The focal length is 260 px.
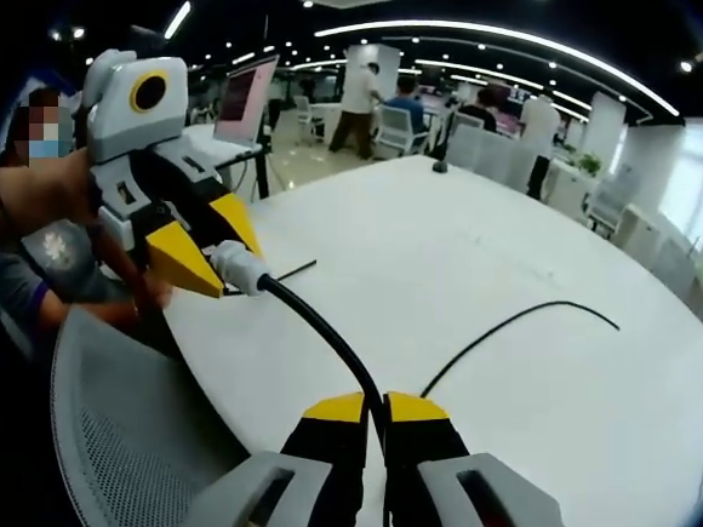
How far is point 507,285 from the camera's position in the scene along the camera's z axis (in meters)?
0.429

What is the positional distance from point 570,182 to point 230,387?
3.542 meters

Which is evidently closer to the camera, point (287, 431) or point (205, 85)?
point (287, 431)

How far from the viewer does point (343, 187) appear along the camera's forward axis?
2.450ft

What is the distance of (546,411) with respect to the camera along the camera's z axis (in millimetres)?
226

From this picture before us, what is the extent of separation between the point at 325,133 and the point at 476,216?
3.941m

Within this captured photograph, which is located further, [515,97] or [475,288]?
[515,97]

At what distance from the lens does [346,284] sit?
0.416 m

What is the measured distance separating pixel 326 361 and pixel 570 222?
105.1cm

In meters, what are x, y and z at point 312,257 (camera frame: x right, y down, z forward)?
(-0.073, -0.011, 0.469)

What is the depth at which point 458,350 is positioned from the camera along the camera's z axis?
0.317 m

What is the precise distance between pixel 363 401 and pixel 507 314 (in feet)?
1.242

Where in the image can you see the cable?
[331,338]

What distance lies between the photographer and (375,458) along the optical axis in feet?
0.677

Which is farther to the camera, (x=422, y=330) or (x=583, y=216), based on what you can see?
(x=583, y=216)

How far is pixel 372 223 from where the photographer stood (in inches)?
22.75

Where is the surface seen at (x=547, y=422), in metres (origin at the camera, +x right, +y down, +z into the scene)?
(0.254, 0.209, 0.213)

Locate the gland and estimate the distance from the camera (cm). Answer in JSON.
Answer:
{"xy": [239, 265], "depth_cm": 11.1}

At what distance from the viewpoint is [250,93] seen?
528mm
